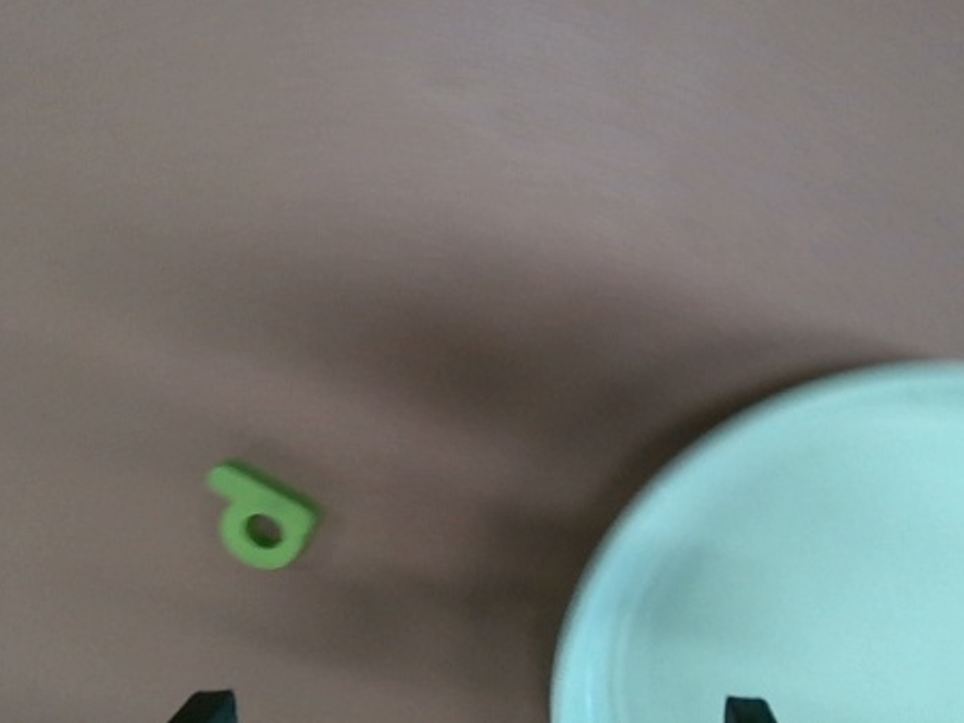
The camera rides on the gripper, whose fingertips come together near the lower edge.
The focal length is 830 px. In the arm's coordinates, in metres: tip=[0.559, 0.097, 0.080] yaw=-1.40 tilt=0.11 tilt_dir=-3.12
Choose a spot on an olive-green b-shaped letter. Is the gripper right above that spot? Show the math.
Olive-green b-shaped letter: at (261, 515)
Going straight down, the gripper lands at: (507, 557)
Error right in the image ≈ -0.070 m
Error up in the image ≈ 0.015 m
Image right, in the arm's axes = (cos(yaw), sin(yaw)) = (cos(-1.40), sin(-1.40)) = (0.170, -0.985)
Image up, in the arm's axes = (-sin(yaw), cos(yaw)) = (0.985, 0.170)
Move = error right × image right + error up × image up = -0.070 × (0.170, -0.985) + 0.015 × (0.985, 0.170) = (0.003, 0.072) m
Goal = tip + move = (0.559, 0.097) + (0.003, 0.072) = (0.562, 0.169) m
Length of the move = √(0.003² + 0.072²) = 0.072 m
Lined up (within 0.02 m)? 0.072 ≥ 0.02, so no
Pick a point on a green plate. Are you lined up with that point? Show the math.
Green plate: at (920, 587)
Going straight down, the gripper lands at: (507, 557)
Error right in the image ≈ 0.121 m
Error up in the image ≈ -0.008 m
Image right, in the arm's axes = (cos(yaw), sin(yaw)) = (cos(-1.40), sin(-1.40)) = (0.170, -0.985)
Image up, in the arm's axes = (-sin(yaw), cos(yaw)) = (0.985, 0.170)
Move = error right × image right + error up × image up = 0.121 × (0.170, -0.985) + (-0.008) × (0.985, 0.170) = (0.013, -0.121) m
Goal = tip + move = (0.559, 0.097) + (0.013, -0.121) = (0.572, -0.024) m
Length of the move = √(0.013² + (-0.121)²) = 0.122 m
Lined up (within 0.02 m)? 0.122 ≥ 0.02, so no
